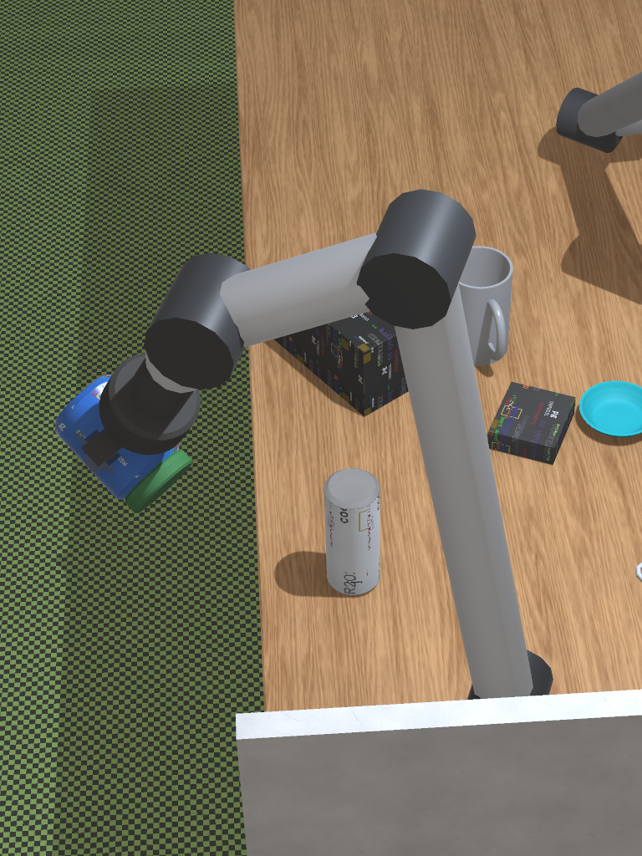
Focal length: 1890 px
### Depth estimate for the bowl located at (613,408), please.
Approx. 2.04m.

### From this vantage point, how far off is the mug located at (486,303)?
Approx. 2.03m.

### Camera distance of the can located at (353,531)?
Approx. 1.80m.

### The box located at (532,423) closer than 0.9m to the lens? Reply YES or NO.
NO.

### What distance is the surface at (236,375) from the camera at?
Approx. 3.16m.

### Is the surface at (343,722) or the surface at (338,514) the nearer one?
The surface at (343,722).

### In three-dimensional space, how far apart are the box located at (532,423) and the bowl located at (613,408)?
Approx. 0.11m.

